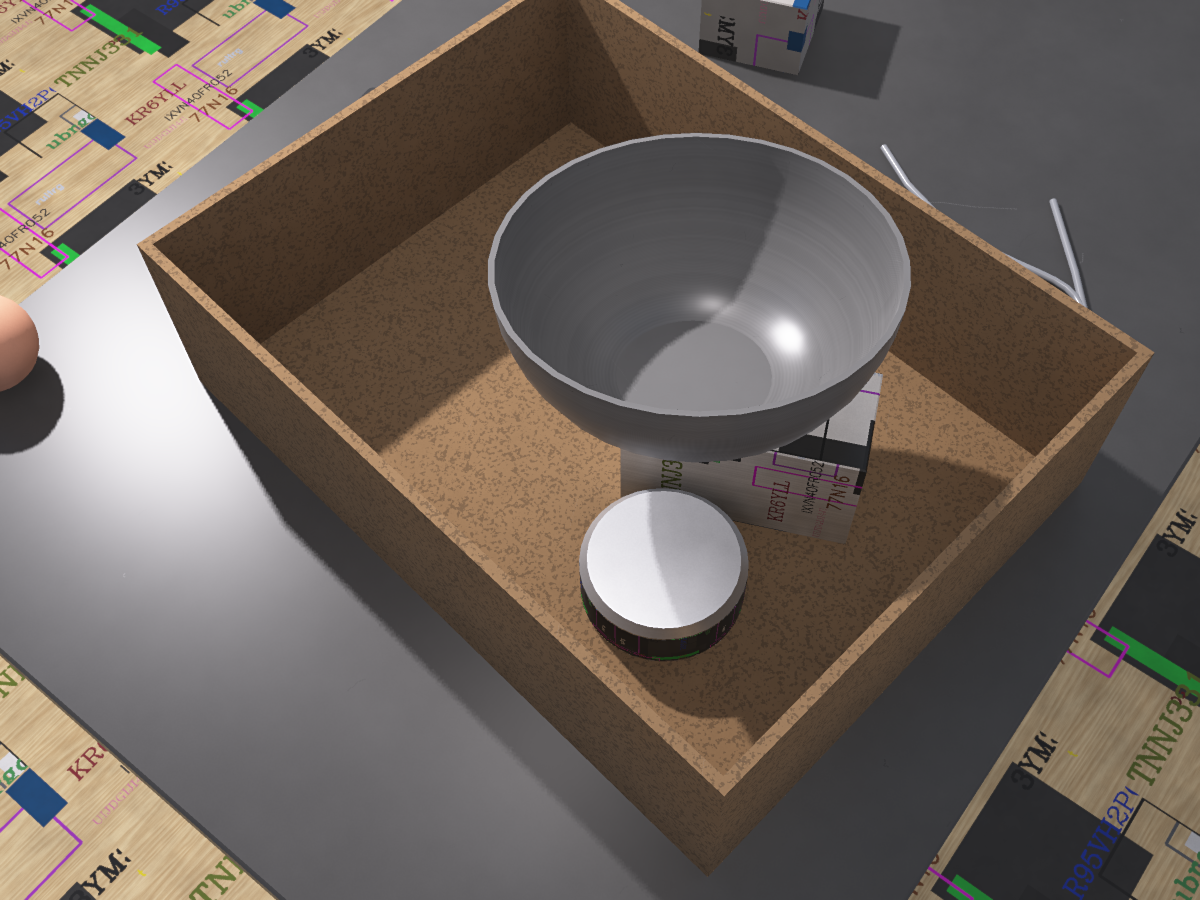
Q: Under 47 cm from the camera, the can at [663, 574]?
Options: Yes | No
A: No
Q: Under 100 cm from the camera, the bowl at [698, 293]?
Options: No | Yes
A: Yes
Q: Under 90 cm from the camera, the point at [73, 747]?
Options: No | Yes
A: No
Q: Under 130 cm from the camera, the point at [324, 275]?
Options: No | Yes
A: Yes
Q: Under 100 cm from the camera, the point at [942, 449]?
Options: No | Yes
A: Yes
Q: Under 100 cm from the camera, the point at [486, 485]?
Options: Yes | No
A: Yes
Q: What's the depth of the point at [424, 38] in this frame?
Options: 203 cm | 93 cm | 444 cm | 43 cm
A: 93 cm
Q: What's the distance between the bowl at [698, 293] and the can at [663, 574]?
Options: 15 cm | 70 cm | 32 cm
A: 15 cm
